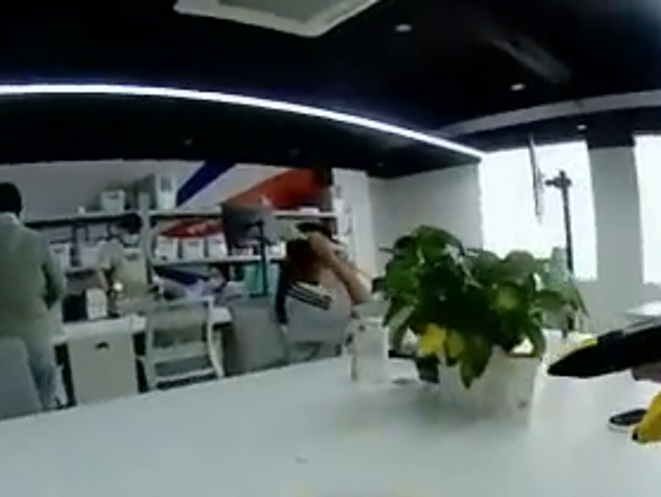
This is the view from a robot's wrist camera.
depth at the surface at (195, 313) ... 3181 millimeters.
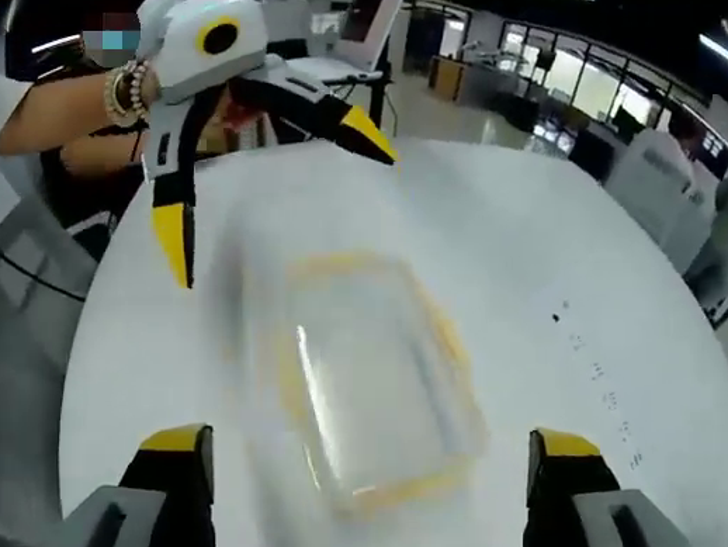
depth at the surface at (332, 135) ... 189 millimeters.
